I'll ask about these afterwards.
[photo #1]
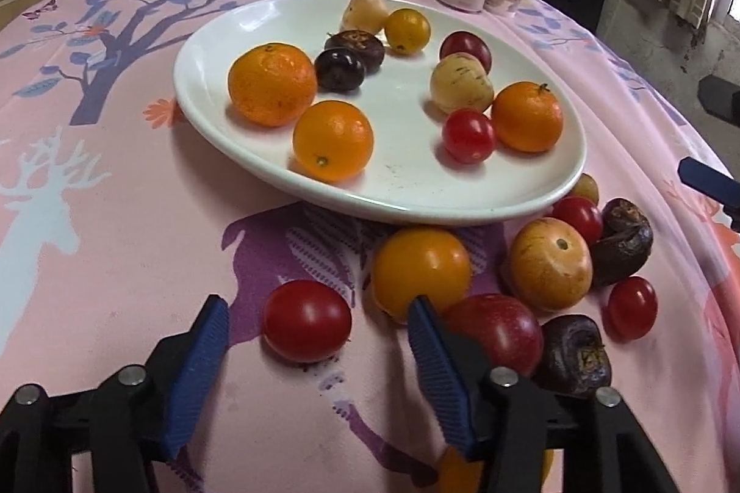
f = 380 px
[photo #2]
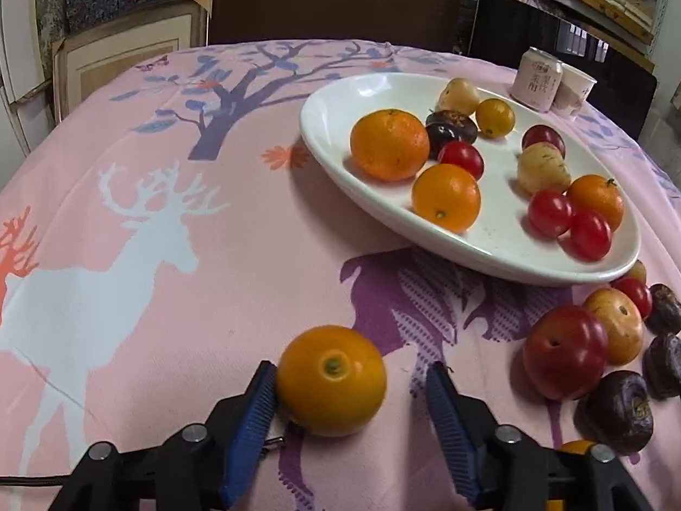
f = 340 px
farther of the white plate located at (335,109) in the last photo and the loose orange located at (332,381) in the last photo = The white plate
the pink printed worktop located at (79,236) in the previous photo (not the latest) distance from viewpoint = 15.5 cm
